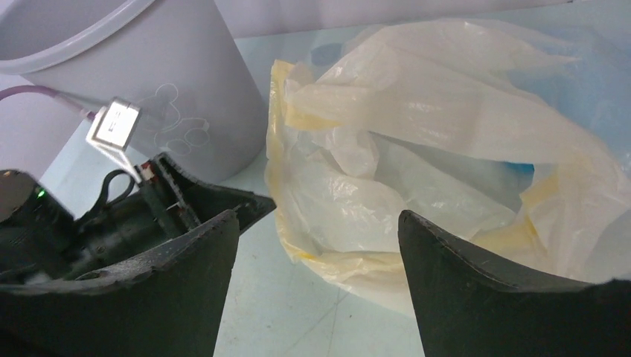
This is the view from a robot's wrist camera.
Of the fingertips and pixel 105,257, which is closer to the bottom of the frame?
pixel 105,257

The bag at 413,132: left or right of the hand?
right

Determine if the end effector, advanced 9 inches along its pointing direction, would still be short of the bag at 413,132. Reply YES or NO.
NO

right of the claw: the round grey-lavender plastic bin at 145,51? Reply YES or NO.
NO

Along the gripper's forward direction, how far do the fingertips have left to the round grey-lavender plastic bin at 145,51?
~0.211 metres

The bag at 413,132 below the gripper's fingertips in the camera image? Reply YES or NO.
NO

